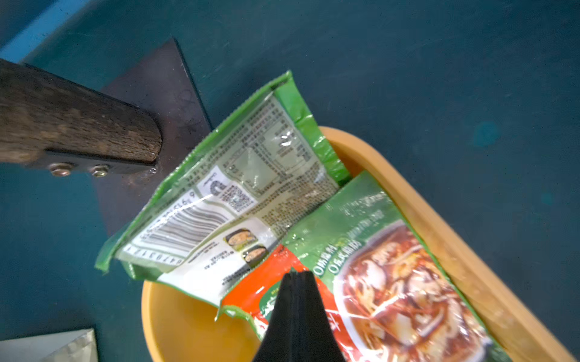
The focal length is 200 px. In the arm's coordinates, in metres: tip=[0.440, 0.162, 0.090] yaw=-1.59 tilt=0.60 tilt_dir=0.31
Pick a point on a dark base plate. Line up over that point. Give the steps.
Dark base plate: pixel (151, 103)
Going straight down, the gripper lands at: (301, 263)
Error right in the picture ≈ -0.159 m
Error up in the picture ≈ 0.121 m
Picture right, in the arm's axes = (cos(yaw), sin(yaw)) = (cos(-1.59), sin(-1.59)) = (-0.019, -1.000)
Picture up, in the arm's axes = (-sin(yaw), cos(yaw)) = (1.000, -0.019)
Move = error right * picture right + error up * picture up = -0.159 * (-0.019, -1.000) + 0.121 * (1.000, -0.019) = (0.124, 0.157) m
New position = tip + move = (0.440, 0.162) + (0.124, 0.157) = (0.564, 0.319) m
Length of the move = sqrt(0.124^2 + 0.157^2) = 0.200 m
Lined up before the move (within 0.02 m)? 0.200 >= 0.02, so no
